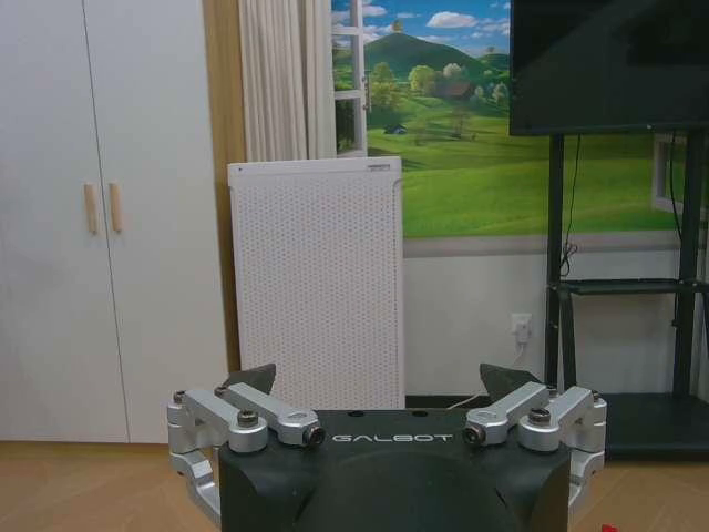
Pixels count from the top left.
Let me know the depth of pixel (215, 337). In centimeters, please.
150.3 cm.
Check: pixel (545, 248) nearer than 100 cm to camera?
No.
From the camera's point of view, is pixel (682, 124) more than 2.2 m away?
No.
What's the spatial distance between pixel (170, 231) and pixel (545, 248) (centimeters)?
147.4 cm.
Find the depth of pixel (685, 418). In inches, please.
63.7 in.
